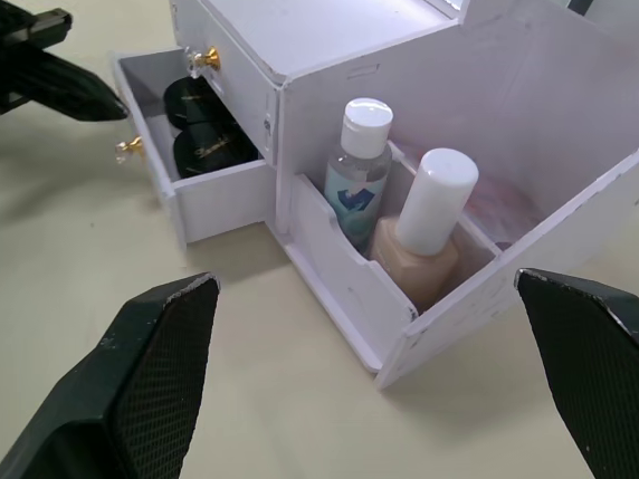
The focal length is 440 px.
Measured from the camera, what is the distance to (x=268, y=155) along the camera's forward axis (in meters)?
0.24

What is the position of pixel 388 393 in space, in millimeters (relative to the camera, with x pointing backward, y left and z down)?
(-236, -37, 83)

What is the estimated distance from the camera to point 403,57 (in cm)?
23.3

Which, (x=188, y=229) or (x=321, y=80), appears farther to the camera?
(x=188, y=229)

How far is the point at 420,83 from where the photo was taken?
25.5cm

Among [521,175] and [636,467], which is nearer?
[636,467]

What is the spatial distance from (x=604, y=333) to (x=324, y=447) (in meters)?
0.17

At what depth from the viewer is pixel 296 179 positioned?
0.25m

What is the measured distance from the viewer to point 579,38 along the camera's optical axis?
0.846 feet

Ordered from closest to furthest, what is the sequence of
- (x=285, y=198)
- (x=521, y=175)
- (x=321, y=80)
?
(x=321, y=80), (x=285, y=198), (x=521, y=175)

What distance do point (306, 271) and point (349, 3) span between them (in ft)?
0.53

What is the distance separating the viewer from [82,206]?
29.3cm

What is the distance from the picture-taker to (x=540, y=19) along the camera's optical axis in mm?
272

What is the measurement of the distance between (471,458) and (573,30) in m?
0.25

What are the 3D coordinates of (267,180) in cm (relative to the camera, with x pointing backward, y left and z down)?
(-26.2, 3.0, -3.5)

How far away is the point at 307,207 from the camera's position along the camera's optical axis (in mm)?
244

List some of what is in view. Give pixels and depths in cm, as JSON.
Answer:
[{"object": "teal-labelled bottle", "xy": [356, 171], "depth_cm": 22.0}, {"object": "beige bottle", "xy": [418, 232], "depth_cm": 19.9}]

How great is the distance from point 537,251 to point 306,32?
0.16 metres
